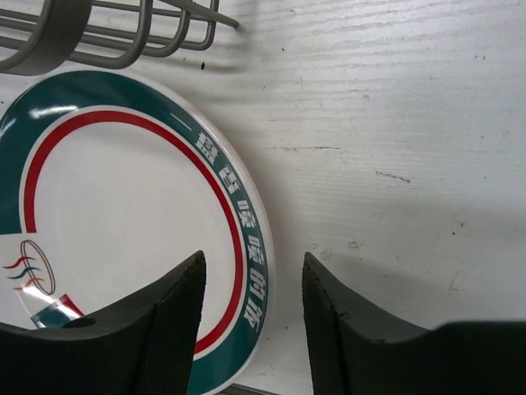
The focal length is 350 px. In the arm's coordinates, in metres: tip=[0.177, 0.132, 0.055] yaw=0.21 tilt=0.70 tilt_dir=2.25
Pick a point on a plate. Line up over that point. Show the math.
Plate: at (112, 180)
Going straight down, the gripper lands at: (268, 247)
Error right in the image ≈ -0.112 m
Error up in the image ≈ 0.022 m
Image right, in the arm's axes = (cos(yaw), sin(yaw)) = (cos(0.21), sin(0.21)) = (0.978, 0.208)
Image up, in the arm's axes = (-sin(yaw), cos(yaw)) = (-0.208, 0.978)
Move = error right × image right + error up × image up = -0.112 × (0.978, 0.208) + 0.022 × (-0.208, 0.978) = (-0.114, -0.002) m
Target = tip + move = (0.177, 0.132) + (-0.114, -0.002) = (0.063, 0.130) m
Distance to move = √((-0.114)² + (-0.002)²) = 0.114 m
Lined up already (within 0.02 m)? 0.114 ≥ 0.02, so no
